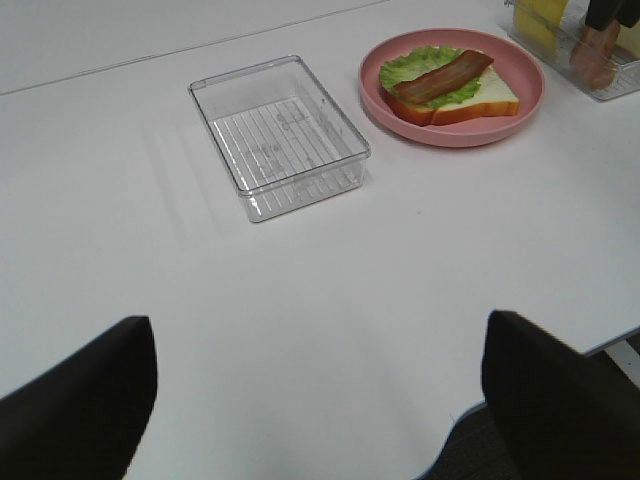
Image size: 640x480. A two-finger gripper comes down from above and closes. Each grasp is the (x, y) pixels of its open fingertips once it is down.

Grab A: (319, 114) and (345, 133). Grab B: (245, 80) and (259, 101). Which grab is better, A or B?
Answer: B

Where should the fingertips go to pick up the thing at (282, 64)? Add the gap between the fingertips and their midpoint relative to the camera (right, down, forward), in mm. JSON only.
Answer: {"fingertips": [[315, 136], [357, 124]], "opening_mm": 49, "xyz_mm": [20, -95, 530]}

